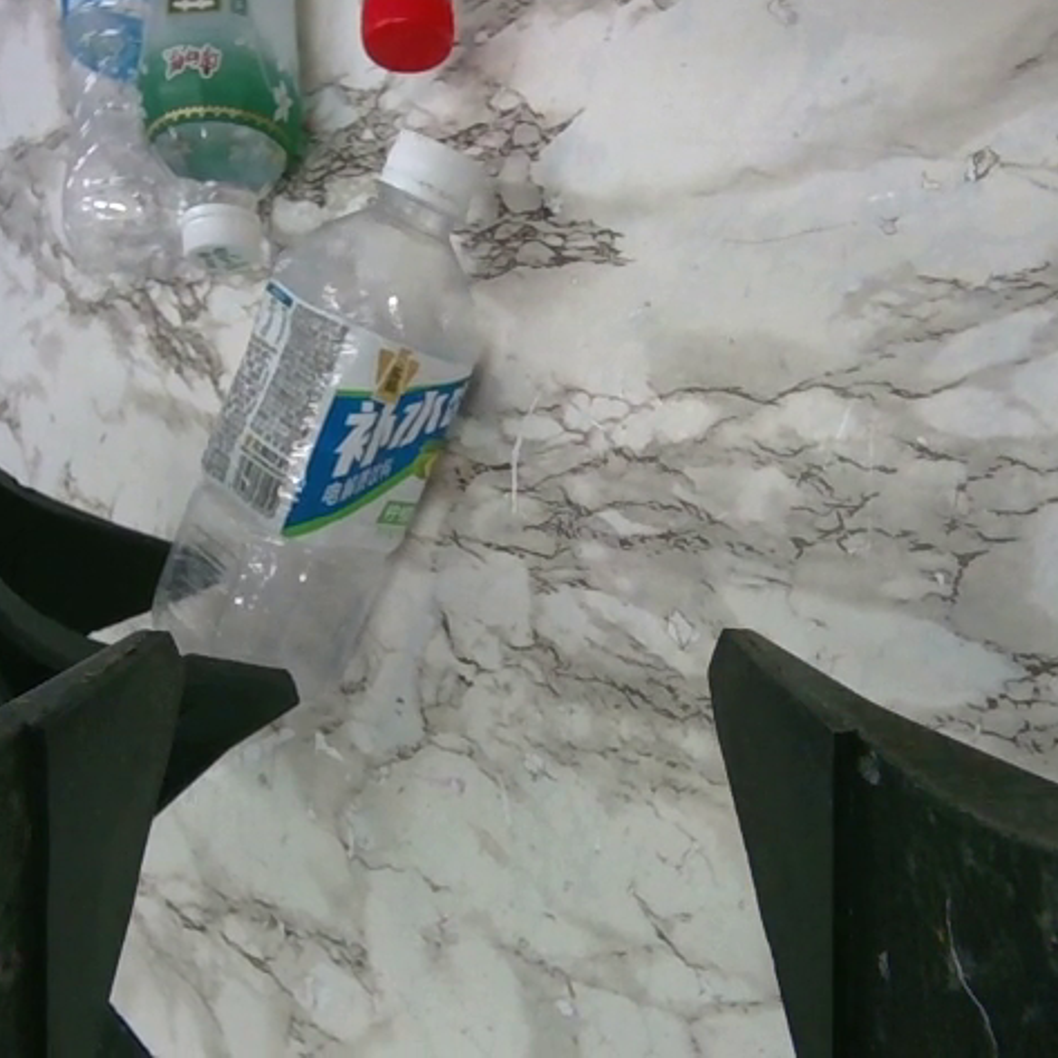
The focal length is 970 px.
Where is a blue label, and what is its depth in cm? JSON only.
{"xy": [381, 437], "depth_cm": 30.9}
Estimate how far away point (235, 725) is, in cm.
31.5
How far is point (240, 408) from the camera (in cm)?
31.6
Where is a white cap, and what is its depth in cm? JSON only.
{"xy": [432, 173], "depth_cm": 28.8}
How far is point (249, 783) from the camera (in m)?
0.400
